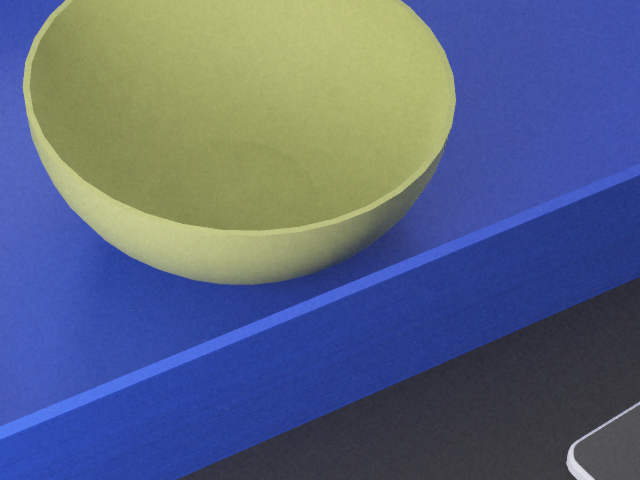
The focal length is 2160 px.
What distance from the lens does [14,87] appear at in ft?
3.585

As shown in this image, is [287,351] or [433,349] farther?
[433,349]

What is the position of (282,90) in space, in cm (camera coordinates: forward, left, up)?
(107.8, 1.9, 7.5)

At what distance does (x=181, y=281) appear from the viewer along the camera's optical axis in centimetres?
100.7

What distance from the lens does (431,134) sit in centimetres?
101.2

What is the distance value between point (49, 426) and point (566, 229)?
0.844 feet

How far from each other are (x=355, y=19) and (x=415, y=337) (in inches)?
7.19

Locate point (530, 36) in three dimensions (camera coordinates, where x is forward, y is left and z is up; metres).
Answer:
(1.146, -0.112, 0.108)

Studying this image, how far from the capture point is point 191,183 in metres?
1.047

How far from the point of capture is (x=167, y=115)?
3.507ft

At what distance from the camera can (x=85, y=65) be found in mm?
1042

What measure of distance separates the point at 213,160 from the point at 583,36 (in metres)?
0.223

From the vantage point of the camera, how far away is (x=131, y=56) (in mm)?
1061

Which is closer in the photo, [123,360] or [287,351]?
[287,351]

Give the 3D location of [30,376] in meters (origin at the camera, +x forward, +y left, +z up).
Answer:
(0.961, 0.129, -0.061)

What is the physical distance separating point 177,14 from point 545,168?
19.8cm

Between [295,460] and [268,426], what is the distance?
1.9 cm

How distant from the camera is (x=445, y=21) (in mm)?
1151

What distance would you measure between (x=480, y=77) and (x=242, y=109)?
0.428 ft

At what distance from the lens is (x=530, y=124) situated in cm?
109.8
